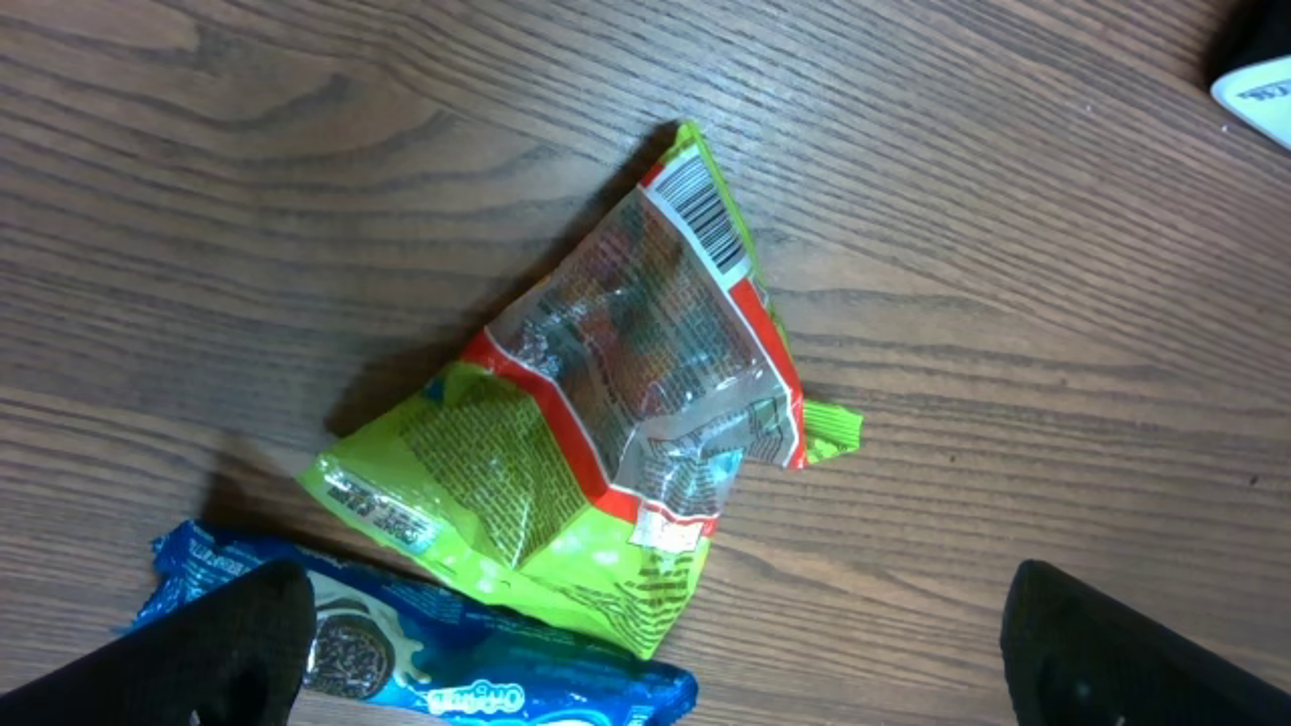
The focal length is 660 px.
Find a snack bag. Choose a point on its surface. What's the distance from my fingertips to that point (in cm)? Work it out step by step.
Where the fingertips would meet: at (642, 597), depth ~ 9.5 cm
Snack bag: at (539, 476), depth ~ 20.1 cm
Forward = object depth - fingertip depth = 20.1 - 9.5 = 10.6 cm
Right of the fingertips ~ -3.3 cm
Down from the fingertips ~ 0.0 cm
Total distance = sqrt(forward**2 + right**2 + down**2) = sqrt(10.6**2 + (-3.3)**2 + 0.0**2) = 11.1 cm
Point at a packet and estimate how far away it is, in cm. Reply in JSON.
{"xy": [414, 648], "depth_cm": 21.9}
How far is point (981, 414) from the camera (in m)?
0.27
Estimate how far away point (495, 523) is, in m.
0.20
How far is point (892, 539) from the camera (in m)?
0.28
